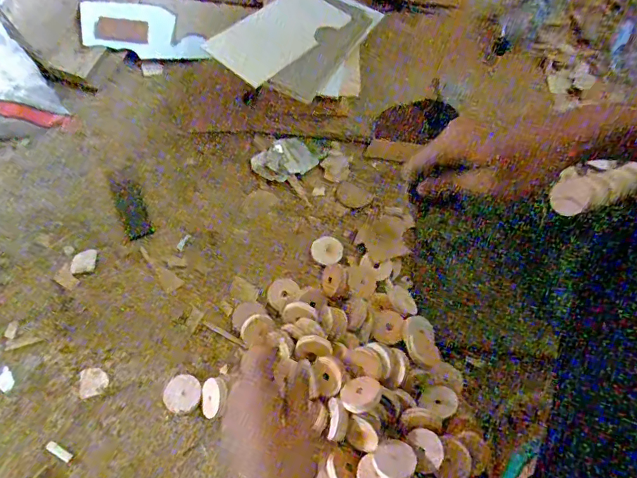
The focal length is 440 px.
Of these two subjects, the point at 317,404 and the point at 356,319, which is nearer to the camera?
the point at 317,404

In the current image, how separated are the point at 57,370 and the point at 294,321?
0.346m

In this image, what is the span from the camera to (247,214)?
75.3 centimetres

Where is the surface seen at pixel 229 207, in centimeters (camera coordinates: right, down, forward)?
(-15.5, -5.5, 76.3)

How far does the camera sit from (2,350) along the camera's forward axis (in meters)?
0.635

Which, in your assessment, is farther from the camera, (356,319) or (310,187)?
(310,187)

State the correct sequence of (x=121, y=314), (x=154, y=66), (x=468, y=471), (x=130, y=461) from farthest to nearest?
(x=154, y=66) → (x=121, y=314) → (x=130, y=461) → (x=468, y=471)

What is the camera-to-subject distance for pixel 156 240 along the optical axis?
72.4cm

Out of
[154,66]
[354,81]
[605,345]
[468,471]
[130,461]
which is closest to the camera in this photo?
[605,345]

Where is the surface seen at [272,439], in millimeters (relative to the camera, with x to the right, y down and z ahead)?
(-59, 258, 567)

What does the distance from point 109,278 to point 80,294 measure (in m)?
0.048

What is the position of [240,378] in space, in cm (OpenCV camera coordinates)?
(-10.8, 19.5, 61.3)

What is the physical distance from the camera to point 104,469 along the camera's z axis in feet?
1.849

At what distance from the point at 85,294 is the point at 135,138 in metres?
0.329

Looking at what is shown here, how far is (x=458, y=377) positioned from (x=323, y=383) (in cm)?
17.3

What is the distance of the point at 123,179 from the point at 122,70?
0.234 m

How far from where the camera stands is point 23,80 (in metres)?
0.764

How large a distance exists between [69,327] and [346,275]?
1.393 ft

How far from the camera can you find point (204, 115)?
0.852 meters

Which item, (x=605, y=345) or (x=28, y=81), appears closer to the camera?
(x=605, y=345)

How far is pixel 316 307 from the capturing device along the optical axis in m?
0.640

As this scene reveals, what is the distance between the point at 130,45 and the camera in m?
0.860

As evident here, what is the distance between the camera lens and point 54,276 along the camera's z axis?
2.285 feet
